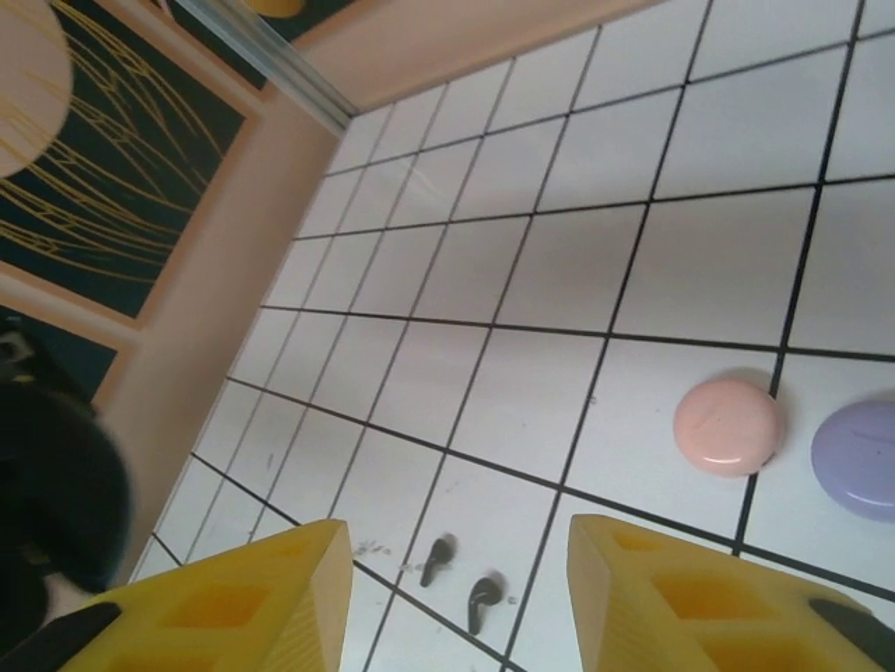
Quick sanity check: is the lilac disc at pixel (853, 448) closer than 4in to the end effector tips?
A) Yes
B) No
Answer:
B
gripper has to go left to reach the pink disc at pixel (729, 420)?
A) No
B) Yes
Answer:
A
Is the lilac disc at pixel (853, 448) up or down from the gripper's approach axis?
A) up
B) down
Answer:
B
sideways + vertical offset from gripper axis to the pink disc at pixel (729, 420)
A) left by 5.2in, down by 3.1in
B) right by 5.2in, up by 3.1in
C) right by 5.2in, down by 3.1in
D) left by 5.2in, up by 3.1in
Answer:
C
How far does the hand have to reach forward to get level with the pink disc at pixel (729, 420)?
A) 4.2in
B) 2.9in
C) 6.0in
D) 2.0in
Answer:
C
